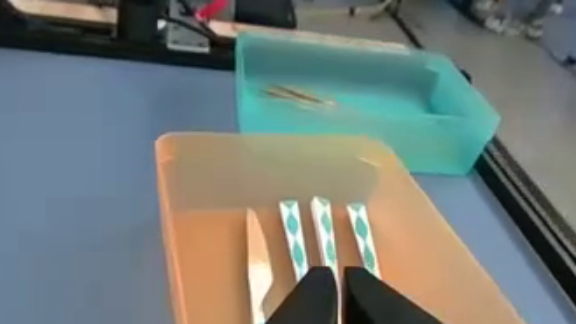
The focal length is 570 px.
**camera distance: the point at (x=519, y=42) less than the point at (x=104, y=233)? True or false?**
False.

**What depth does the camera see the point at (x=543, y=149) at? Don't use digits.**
Two hundred sixty-six centimetres.

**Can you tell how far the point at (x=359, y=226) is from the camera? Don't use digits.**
Forty-six centimetres.

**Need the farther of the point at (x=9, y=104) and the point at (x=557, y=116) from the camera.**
The point at (x=557, y=116).

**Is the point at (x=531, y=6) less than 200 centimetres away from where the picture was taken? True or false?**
False.

